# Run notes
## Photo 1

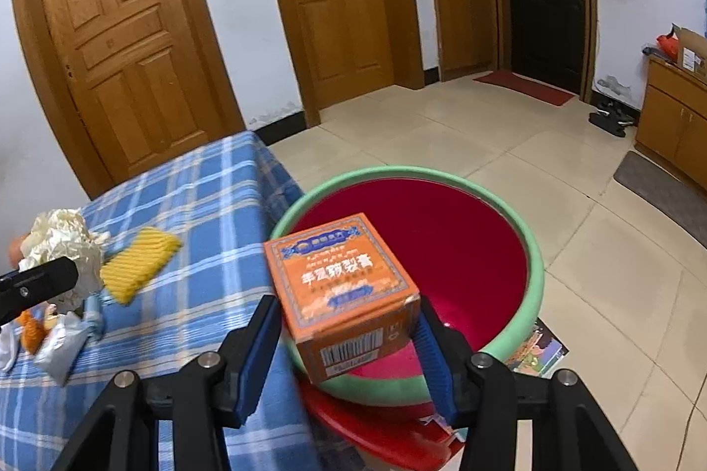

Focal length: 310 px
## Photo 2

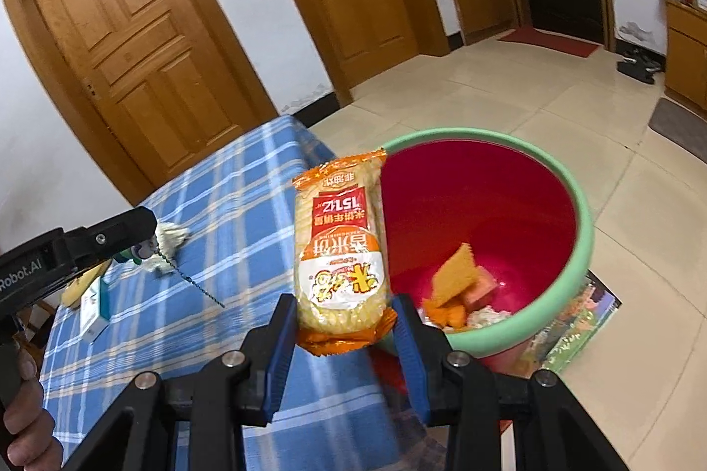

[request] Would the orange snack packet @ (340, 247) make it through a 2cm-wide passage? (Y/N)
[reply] N
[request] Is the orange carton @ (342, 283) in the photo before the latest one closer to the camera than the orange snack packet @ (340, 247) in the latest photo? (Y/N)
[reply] Y
